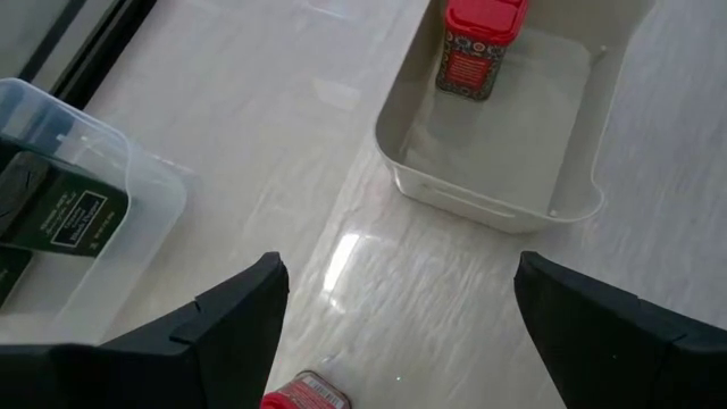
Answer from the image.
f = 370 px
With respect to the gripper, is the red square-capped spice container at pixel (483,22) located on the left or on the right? right
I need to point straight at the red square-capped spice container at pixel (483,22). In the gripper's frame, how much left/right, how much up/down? 6.3 centimeters to the right and 8.7 centimeters up
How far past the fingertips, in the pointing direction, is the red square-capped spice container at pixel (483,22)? approx. 15.9 centimeters
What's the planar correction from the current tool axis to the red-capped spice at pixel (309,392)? 4.5 centimeters to the left and 12.7 centimeters down
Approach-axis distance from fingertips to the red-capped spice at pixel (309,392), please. approx. 7.5 centimeters
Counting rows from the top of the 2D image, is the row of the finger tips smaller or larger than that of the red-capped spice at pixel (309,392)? smaller
